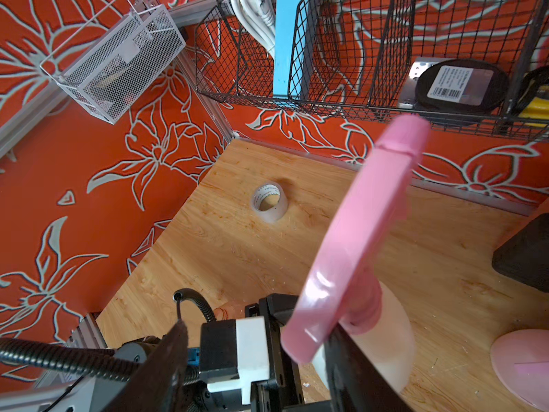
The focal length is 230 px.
* **the all-pink plastic trigger nozzle at column 340, row 296 distance from fingertips (centimetres):** 4.0
